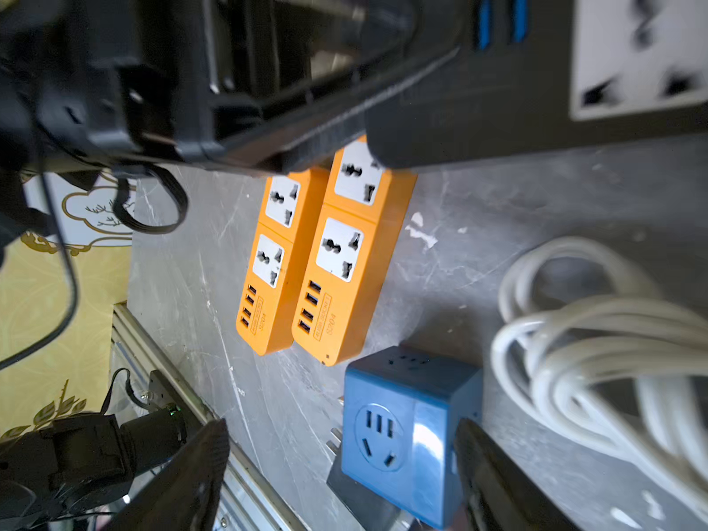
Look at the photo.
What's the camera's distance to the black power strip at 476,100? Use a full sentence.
From the lens, the black power strip at 476,100 is about 0.083 m away.

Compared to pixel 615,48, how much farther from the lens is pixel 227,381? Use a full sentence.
Along the depth axis, pixel 227,381 lies beyond pixel 615,48 by 0.265 m.

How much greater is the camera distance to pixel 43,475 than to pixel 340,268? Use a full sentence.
The distance from the camera to pixel 43,475 minus the distance to pixel 340,268 comes out to 0.058 m.

